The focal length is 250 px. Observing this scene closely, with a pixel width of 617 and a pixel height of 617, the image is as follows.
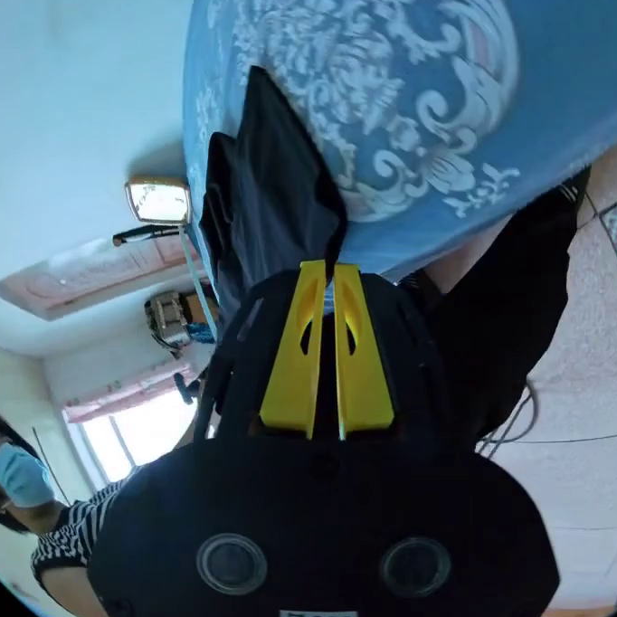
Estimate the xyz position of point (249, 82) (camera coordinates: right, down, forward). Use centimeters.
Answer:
(-8.3, -28.1, 23.5)

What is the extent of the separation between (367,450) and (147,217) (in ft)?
5.38

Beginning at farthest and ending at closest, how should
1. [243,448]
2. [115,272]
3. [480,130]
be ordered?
[115,272], [480,130], [243,448]

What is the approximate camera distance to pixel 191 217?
132.0 centimetres

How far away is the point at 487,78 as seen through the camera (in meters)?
0.07

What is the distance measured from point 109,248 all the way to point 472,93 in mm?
2159

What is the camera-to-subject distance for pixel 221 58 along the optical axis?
319 millimetres

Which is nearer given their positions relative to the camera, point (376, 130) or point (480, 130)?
point (480, 130)

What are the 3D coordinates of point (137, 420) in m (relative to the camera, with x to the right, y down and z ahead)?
(-2.470, 1.688, 3.089)

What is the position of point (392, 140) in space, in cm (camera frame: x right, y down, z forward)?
(5.0, -10.1, 12.6)

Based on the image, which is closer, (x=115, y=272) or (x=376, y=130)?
(x=376, y=130)

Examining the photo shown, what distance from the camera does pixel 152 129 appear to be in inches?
31.68

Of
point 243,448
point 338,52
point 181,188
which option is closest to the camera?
point 243,448

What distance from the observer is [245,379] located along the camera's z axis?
73 mm

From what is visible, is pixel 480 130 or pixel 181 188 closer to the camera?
pixel 480 130

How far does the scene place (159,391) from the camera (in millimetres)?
3061

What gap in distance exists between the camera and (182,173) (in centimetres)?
112.6

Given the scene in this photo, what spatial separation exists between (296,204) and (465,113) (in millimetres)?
176

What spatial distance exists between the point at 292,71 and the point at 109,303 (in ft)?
9.35

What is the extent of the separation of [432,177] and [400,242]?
72 millimetres

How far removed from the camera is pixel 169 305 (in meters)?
2.51

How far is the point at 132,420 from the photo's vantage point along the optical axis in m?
3.07

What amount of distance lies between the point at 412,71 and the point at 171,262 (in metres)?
2.58
